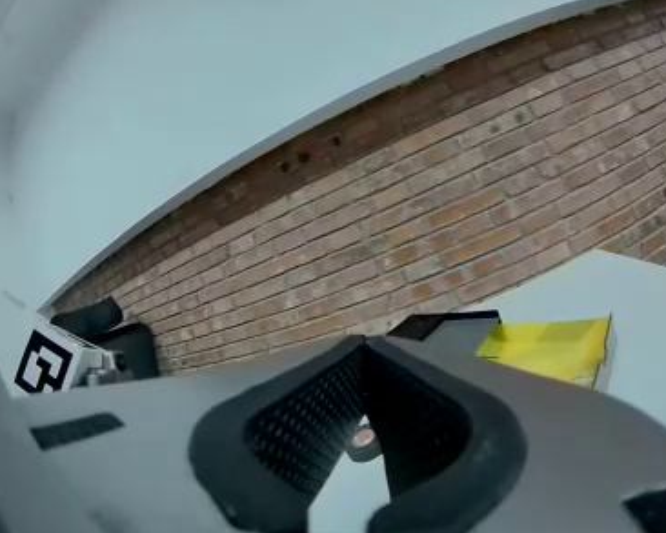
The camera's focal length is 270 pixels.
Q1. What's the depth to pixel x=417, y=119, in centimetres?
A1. 68.9 centimetres

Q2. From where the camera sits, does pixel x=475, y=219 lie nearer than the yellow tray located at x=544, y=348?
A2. nope

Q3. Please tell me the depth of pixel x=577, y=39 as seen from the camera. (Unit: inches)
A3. 17.9 inches

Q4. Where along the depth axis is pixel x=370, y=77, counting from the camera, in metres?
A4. 0.583 metres

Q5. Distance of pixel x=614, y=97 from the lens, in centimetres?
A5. 46.6 centimetres

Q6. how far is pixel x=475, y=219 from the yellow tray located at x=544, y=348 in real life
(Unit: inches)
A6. 15.9 inches

